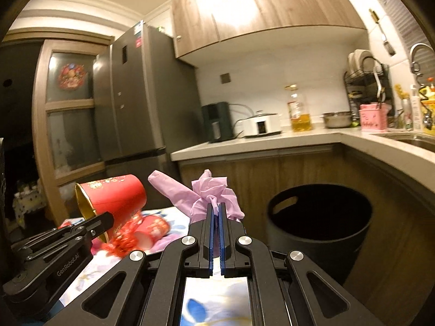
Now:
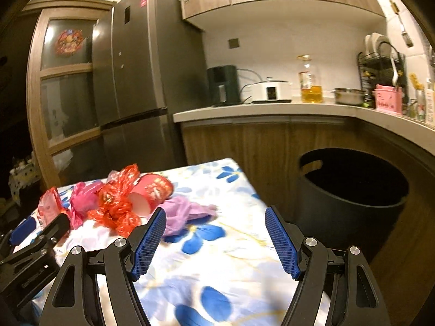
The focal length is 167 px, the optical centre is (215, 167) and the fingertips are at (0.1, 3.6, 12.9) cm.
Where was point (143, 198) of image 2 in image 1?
[146, 235]
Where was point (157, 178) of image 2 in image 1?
[156, 219]
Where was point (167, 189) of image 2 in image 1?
[165, 228]
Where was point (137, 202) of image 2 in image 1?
[142, 239]
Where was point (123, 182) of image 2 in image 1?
[129, 222]
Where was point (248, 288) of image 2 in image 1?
[221, 301]
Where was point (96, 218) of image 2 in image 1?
[108, 249]
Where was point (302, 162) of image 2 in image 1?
[275, 201]
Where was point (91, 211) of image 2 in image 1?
[103, 244]
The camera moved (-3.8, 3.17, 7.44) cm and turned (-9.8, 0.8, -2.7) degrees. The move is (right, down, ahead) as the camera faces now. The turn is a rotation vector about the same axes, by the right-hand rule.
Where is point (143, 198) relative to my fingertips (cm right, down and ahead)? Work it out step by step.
Same point in image 1: (146, 235)
Lens distortion: too large to triangulate
Depth ~ 25.1 cm
Right of the camera ~ -11.7 cm
Down from the camera ~ 5.1 cm
Offset = (right, down, depth) - fingertips = (-11.7, 5.1, 25.1) - (0.1, 3.6, 12.9) = (-11.8, 1.5, 12.2) cm
Between the fingers? no
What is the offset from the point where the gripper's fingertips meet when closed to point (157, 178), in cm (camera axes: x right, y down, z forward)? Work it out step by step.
Same point in image 1: (156, 219)
Lens distortion: small
Without the rotation = (156, 219) rotated by (9.8, -0.8, 2.7) degrees = (154, 186)
Parallax in y = 186 - 178 = 8 px, too small to triangulate
Depth ~ 30.9 cm
Right of the camera ~ -11.3 cm
Down from the camera ~ 2.2 cm
Offset = (right, down, depth) - fingertips = (-11.3, 2.2, 30.9) - (0.1, 3.6, 12.9) = (-11.4, -1.4, 18.0) cm
Between the fingers? no
